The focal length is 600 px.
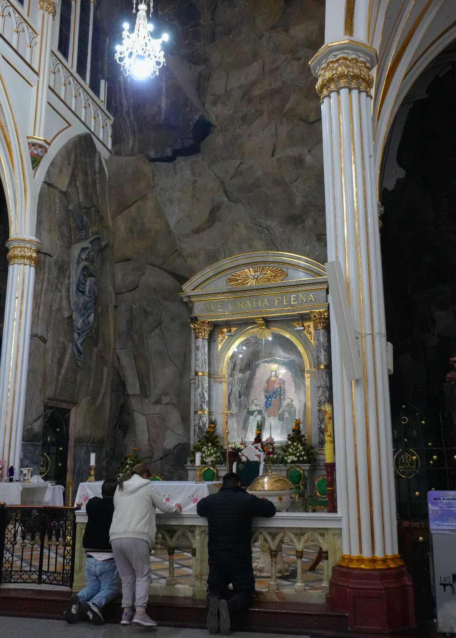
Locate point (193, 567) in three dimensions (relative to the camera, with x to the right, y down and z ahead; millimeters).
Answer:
(-327, 2363, 5730)

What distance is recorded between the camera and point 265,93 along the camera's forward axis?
15086mm

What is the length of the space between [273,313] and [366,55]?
25.7 ft

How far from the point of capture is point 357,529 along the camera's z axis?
17.5 feet

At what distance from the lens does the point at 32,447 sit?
37.9ft

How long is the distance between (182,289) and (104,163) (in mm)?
3925

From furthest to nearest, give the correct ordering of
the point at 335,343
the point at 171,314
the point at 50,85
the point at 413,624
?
the point at 171,314, the point at 50,85, the point at 335,343, the point at 413,624

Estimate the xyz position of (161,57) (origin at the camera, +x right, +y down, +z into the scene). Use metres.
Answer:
(-1.32, -5.24, 12.06)

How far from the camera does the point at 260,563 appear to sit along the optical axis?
7.11 metres

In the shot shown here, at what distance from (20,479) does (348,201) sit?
25.8 ft

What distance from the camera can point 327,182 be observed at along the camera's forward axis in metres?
6.33

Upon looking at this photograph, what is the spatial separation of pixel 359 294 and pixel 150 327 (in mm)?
9966

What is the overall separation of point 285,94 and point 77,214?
5895mm

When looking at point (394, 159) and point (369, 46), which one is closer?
point (369, 46)

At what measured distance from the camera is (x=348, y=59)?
6.36 m

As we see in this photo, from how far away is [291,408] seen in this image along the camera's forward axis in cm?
1369

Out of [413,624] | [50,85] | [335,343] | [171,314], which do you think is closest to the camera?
[413,624]

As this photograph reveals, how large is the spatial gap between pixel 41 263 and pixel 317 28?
866cm

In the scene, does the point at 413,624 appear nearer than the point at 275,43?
Yes

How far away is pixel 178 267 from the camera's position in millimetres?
15430

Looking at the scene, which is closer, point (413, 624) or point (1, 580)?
point (413, 624)

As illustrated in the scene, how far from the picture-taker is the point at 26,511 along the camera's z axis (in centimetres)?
678

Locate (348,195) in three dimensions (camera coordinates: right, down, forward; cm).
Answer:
(123, -126, 613)
